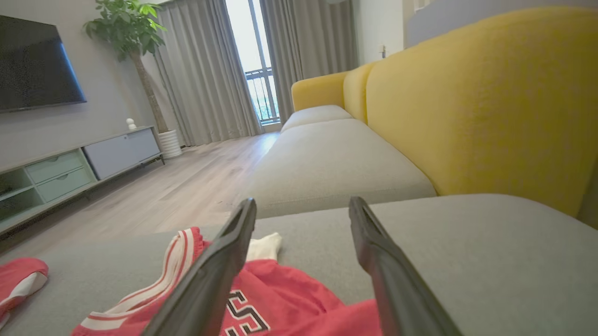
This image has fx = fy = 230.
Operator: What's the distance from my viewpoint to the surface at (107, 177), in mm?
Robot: That's 2102 mm.
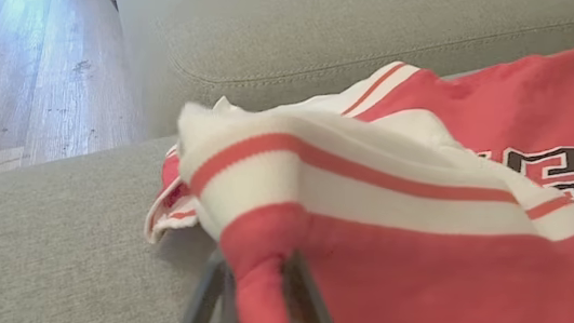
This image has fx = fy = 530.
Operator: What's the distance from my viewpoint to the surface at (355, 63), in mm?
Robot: That's 520 mm.
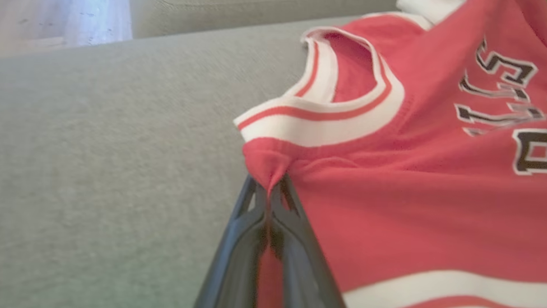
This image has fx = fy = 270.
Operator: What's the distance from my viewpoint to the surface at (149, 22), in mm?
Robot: That's 391 mm.
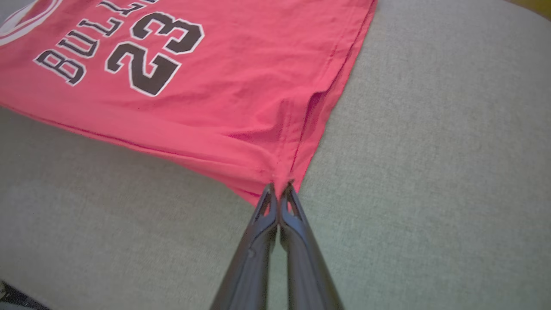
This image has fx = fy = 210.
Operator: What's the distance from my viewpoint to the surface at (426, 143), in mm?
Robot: That's 183 mm.
